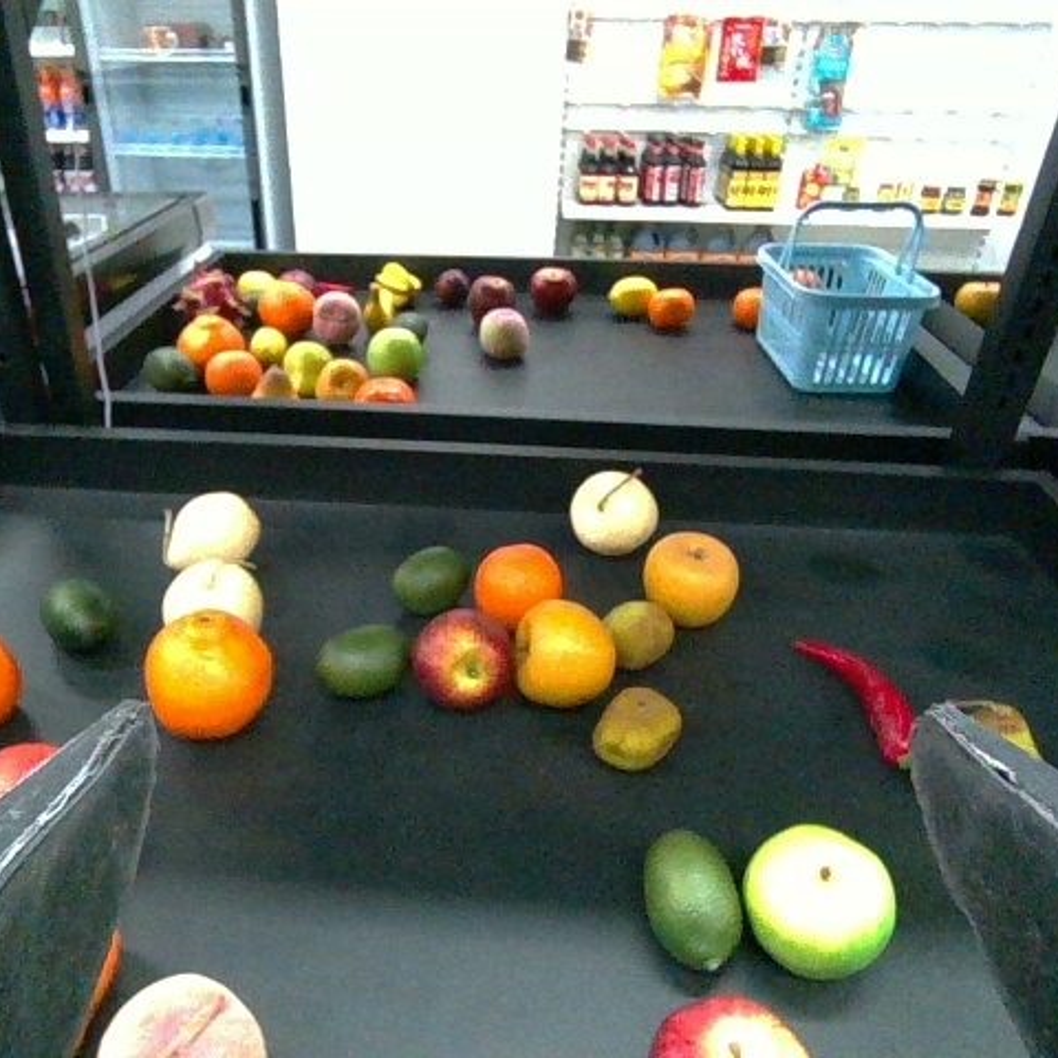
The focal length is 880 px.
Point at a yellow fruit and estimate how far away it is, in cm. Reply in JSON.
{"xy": [563, 653], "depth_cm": 69.0}
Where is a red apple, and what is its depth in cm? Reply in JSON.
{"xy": [463, 653], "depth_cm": 68.9}
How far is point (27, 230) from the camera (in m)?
0.922
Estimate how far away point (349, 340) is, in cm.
140.7
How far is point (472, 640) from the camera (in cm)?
69.3
